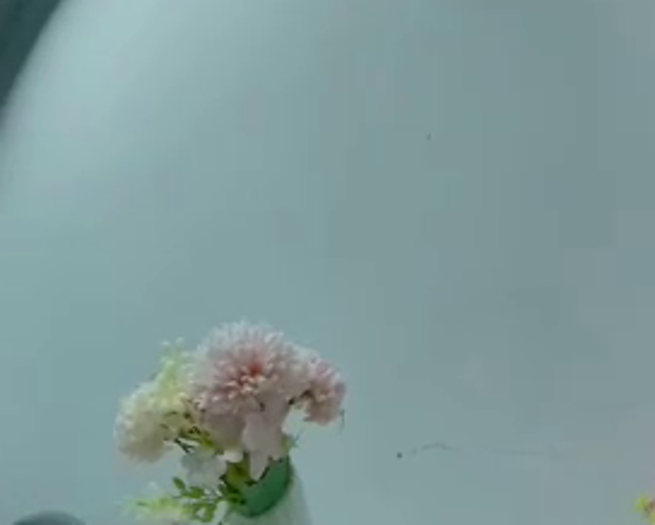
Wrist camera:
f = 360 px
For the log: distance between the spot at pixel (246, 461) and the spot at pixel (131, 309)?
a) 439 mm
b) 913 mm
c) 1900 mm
a
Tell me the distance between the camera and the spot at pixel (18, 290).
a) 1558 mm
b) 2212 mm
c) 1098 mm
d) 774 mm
d
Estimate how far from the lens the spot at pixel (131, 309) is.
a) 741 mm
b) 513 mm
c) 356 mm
b
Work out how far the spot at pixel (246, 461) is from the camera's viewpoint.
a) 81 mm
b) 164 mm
b
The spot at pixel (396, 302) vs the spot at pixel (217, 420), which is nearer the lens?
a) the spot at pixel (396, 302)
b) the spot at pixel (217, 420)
b
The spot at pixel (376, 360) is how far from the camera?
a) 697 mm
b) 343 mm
b
